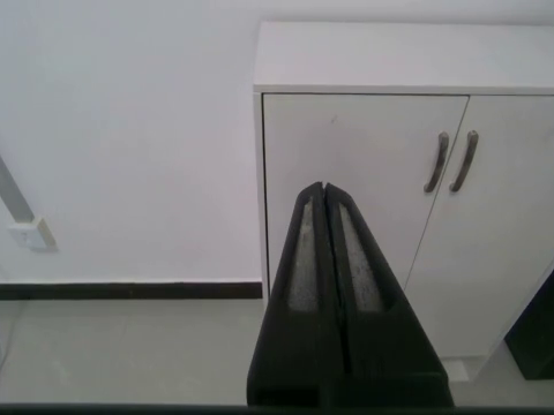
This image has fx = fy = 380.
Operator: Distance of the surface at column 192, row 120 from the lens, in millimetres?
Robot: 704 millimetres.
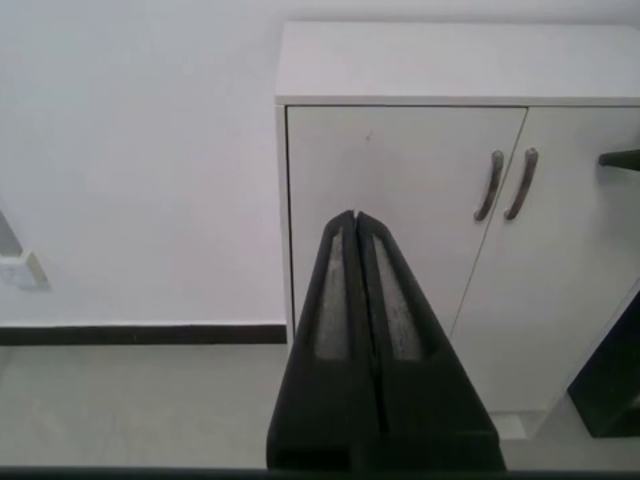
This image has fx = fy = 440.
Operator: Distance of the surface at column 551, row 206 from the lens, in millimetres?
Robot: 487 millimetres.
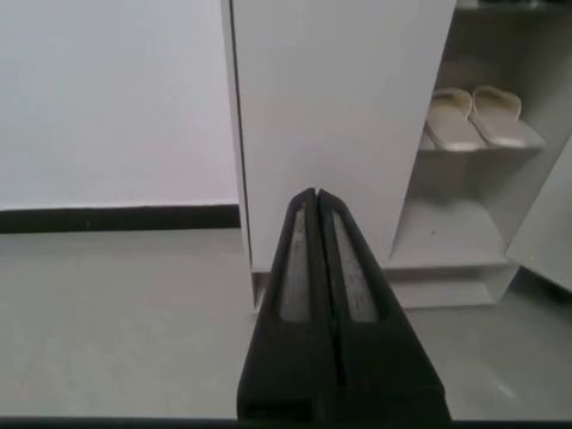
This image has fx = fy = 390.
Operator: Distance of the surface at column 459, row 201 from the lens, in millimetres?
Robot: 786 millimetres.
